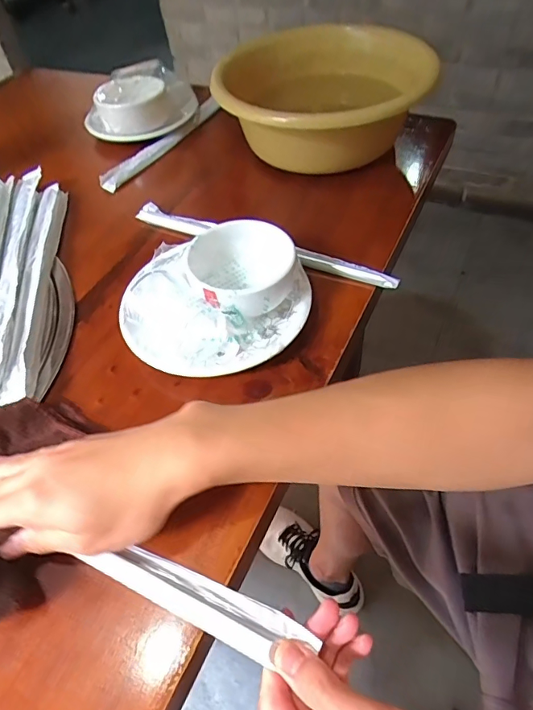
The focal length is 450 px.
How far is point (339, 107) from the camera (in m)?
0.505
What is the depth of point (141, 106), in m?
0.584
